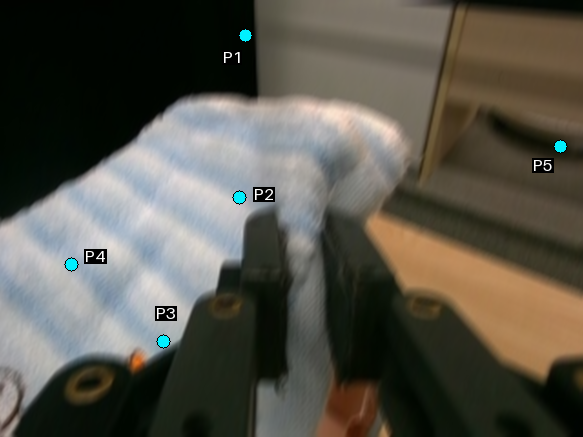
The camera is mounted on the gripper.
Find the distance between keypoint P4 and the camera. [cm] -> 10.8
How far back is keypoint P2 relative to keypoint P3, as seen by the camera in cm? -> 2.4
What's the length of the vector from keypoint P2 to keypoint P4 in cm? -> 5.2
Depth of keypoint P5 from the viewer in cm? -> 160.1
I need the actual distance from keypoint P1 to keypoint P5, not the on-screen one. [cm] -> 127.6
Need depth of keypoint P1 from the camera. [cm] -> 130.2
